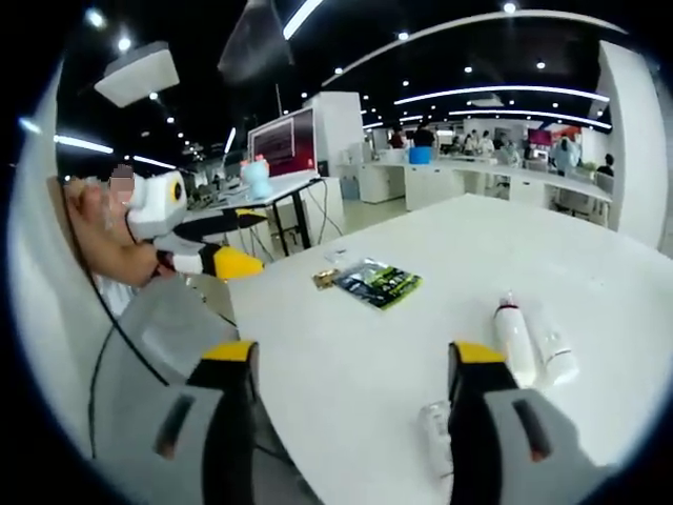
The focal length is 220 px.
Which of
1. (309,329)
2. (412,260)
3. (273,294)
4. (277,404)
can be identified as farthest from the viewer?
(412,260)

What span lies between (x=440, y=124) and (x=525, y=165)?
9.521 feet

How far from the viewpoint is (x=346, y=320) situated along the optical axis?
0.34 m

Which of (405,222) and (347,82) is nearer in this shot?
(405,222)

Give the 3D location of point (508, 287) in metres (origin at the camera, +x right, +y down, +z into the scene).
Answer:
(0.299, 0.078, 0.335)

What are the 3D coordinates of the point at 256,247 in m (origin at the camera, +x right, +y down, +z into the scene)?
(-0.811, 0.011, 1.772)

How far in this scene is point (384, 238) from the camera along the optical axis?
0.62 m

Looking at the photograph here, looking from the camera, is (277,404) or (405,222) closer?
(277,404)

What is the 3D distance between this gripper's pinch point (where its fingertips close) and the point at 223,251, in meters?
0.16

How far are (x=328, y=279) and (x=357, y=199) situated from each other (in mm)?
4041

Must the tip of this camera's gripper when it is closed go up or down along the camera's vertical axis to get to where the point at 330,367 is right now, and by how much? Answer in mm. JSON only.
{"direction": "down", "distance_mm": 103}

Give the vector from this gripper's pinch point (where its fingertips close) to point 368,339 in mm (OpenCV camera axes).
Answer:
(14, 78, 169)

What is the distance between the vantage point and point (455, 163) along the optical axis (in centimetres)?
295.1

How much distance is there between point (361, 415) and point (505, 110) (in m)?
6.17

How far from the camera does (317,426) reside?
0.583ft

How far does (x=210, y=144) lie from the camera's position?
423.7cm

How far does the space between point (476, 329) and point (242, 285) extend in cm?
49.0

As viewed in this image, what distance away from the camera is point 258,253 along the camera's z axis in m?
1.79

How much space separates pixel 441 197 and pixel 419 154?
2.424ft

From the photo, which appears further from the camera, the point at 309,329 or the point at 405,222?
the point at 405,222

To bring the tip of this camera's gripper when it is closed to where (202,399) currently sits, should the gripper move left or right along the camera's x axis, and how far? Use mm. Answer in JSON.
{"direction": "left", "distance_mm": 65}

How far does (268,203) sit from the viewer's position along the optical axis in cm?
50.5

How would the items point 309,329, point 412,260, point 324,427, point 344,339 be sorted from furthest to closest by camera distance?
point 412,260, point 309,329, point 344,339, point 324,427

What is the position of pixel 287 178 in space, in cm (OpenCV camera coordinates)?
(-20.4, -22.1, 67.2)

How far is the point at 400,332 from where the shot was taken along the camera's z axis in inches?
11.72

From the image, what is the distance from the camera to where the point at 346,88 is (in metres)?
4.14
